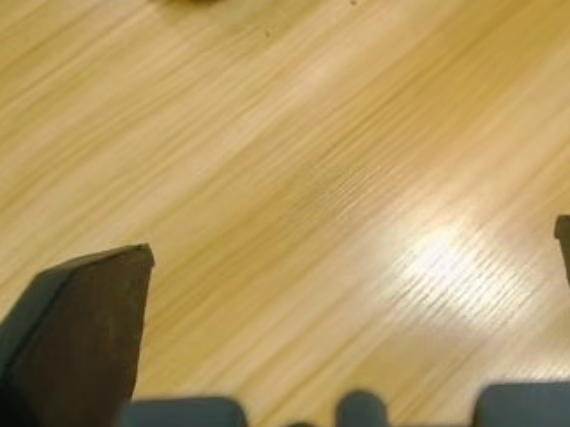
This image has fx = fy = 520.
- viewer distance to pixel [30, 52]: 307 mm
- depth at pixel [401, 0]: 329 mm
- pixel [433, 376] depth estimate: 264 mm
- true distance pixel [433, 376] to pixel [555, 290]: 88 mm
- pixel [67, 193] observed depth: 285 mm
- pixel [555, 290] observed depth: 280 mm
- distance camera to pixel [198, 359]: 263 mm
